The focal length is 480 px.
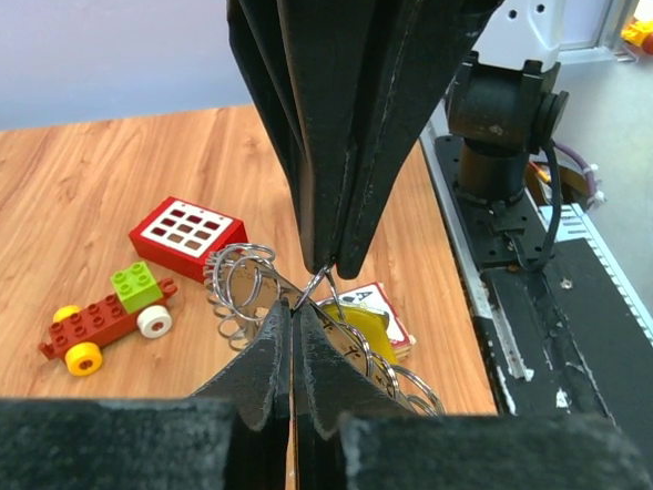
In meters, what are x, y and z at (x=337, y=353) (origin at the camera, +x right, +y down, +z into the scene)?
(0.002, 0.023, 0.103)

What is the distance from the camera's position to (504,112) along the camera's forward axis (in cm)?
39.4

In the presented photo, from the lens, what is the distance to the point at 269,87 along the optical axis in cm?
13.9

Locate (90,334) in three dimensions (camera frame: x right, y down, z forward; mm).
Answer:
(-195, 74, 382)

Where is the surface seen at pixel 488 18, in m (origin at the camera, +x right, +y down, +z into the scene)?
(0.031, -0.044, 0.095)

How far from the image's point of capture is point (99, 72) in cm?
70.4

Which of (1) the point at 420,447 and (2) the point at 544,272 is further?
(2) the point at 544,272

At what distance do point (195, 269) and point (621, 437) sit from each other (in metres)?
0.42

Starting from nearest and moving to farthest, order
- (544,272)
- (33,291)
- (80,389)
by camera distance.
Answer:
(80,389)
(544,272)
(33,291)

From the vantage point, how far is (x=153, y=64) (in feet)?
2.30

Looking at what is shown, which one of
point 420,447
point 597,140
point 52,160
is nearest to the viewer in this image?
point 420,447

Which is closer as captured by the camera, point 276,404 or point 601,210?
point 276,404

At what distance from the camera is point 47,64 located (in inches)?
27.15

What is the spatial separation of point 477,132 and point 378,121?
34.0cm

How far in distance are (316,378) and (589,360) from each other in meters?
0.34

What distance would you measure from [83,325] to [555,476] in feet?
1.38

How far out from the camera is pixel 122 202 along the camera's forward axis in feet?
1.78

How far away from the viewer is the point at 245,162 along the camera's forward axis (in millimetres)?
580

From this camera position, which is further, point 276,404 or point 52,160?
point 52,160

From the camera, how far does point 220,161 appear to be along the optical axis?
23.01 inches

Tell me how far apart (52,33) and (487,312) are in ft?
2.24

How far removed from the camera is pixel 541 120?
1.308 ft

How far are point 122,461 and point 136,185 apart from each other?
22.85 inches
